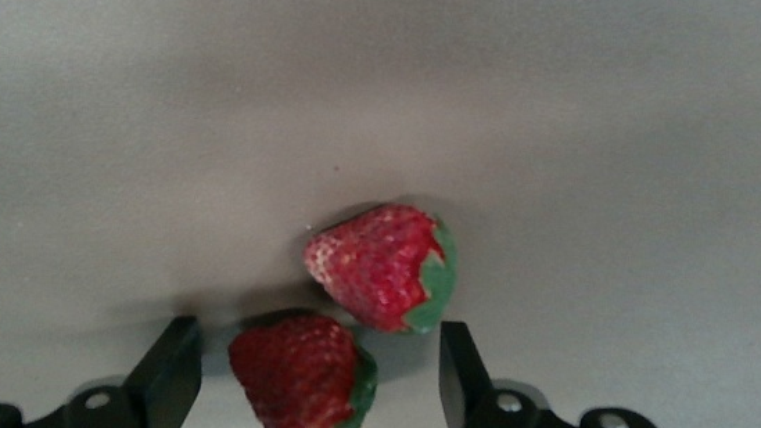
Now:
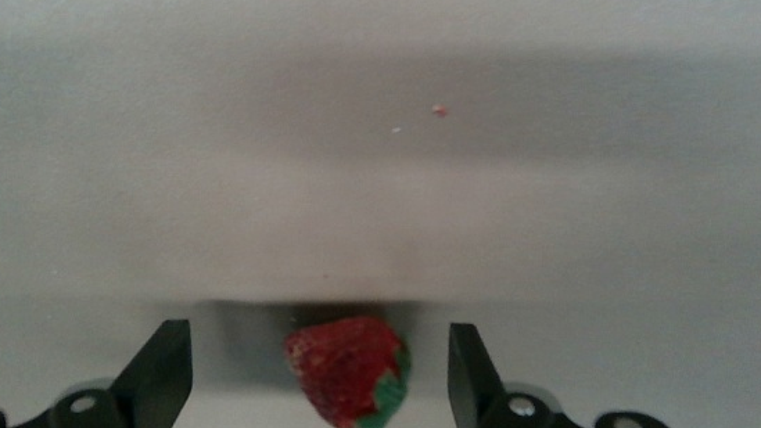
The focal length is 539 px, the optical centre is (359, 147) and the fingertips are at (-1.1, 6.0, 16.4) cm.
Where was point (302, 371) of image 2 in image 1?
[331, 276]
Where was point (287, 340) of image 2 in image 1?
[308, 248]
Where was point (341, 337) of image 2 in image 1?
[369, 230]
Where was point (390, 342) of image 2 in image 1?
[426, 224]
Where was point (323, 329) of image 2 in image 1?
[346, 228]
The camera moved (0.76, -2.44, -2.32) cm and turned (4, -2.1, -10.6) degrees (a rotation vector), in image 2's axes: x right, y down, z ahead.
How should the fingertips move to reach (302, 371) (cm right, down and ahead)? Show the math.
In image 1: (331, 276)
Lens distortion: small
With the camera's turn undone = (331, 276) rotated by (-4, 2.1, 10.6) degrees = (323, 310)
Parallax in y = 310 - 371 = -61 px
Pixels from centre = 310 - 147 = 163 px
Depth = (focal length * move down - pixels from centre * move ahead) / parallax = (539 * (-2.44) - 163 * (-2.32)) / (-61) = (-1315.16 - (-378.16)) / (-61) = -937 / (-61) = 15.4 cm
Right of the camera = (x - centre x) * depth / focal length = (302 - 359) * 15.4 / 539 = -1.6 cm
Down from the camera = (y - centre y) * depth / focal length = (371 - 147) * 15.4 / 539 = 6.4 cm
Offset = (right, down, depth) - fingertips = (-1.6, 6.4, 15.4) - (-1.1, 6.0, 16.4) = (-0.5, 0.4, -1.0) cm
Between the fingers? yes
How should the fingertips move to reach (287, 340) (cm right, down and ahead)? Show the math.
In image 1: (308, 248)
Lens distortion: small
With the camera's turn undone = (308, 248) rotated by (-4, 2.1, 10.6) degrees = (306, 277)
Parallax in y = 277 - 340 = -63 px
Pixels from centre = 277 - 147 = 130 px
Depth = (focal length * move down - pixels from centre * move ahead) / parallax = (539 * (-2.44) - 130 * (-2.32)) / (-63) = (-1315.16 - (-301.6)) / (-63) = -1013.56 / (-63) = 16.1 cm
Right of the camera = (x - centre x) * depth / focal length = (287 - 359) * 16.1 / 539 = -2.2 cm
Down from the camera = (y - centre y) * depth / focal length = (340 - 147) * 16.1 / 539 = 5.8 cm
Offset = (right, down, depth) - fingertips = (-2.2, 5.8, 16.1) - (-1.1, 6.0, 16.4) = (-1.1, -0.2, -0.3) cm
Between the fingers? yes
